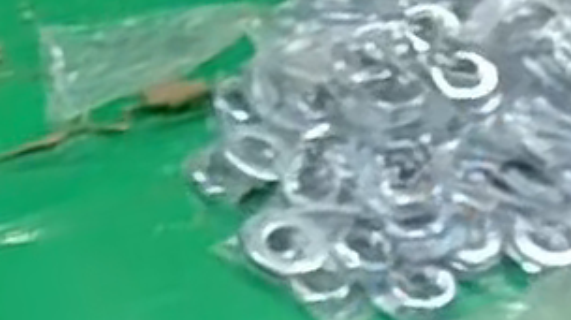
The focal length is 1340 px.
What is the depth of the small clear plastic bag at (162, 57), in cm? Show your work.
Endpoints: (40, 50), (260, 19)
Real span ≈ 11.1 cm
Span in pixels = √((260 - 40)² + (50 - 19)²) = 222 px
Depth = focal length × real span / span in pixels = 1340 × 11.1 / 222 = 67.0 cm
